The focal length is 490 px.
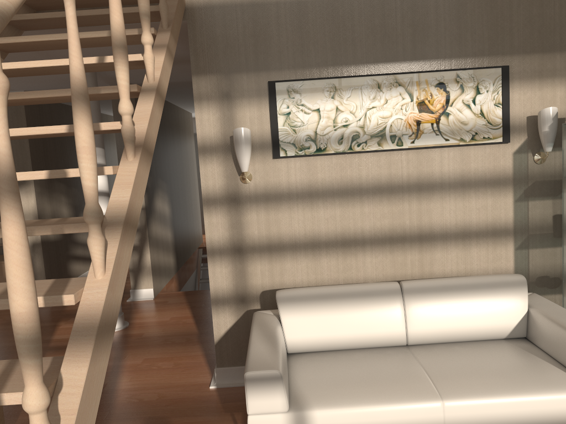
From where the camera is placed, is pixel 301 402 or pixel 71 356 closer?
pixel 71 356

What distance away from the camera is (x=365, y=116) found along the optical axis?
3.14 meters

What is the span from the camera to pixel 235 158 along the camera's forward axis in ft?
10.4

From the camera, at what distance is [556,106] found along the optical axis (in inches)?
124

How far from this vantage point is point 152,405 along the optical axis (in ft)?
10.2

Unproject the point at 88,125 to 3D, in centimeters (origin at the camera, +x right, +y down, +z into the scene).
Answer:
(-54, -24, 137)

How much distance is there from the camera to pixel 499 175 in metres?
3.20

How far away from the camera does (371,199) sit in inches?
126

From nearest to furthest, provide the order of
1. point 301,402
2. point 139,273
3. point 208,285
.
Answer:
point 301,402
point 139,273
point 208,285

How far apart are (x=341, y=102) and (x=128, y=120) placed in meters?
1.68

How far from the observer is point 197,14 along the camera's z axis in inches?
121

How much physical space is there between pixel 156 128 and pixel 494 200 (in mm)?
2251

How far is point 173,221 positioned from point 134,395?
380cm

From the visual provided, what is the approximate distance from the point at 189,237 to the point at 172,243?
48.0 inches

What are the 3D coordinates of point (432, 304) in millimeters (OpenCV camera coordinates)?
(856, 530, 2807)

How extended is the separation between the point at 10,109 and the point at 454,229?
4.76 meters

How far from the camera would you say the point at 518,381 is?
7.56ft

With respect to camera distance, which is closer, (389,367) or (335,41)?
(389,367)

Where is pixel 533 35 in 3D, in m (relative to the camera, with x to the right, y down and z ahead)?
(1.59, -1.12, 3.10)

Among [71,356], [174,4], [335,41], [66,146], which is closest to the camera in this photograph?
[71,356]

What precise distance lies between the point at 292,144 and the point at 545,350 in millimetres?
1860

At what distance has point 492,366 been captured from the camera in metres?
2.46

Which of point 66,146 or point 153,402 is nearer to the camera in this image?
point 153,402
